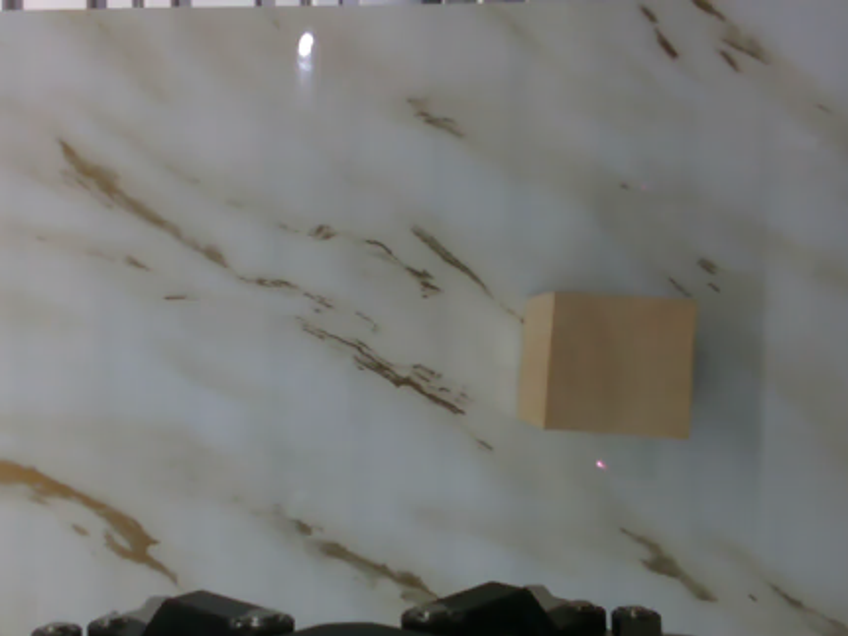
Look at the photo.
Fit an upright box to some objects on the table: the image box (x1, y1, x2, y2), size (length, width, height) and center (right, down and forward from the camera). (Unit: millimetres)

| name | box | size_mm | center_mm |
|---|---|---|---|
| light wooden block | [517, 293, 697, 439] | [63, 56, 62] | [76, 20, 402] |

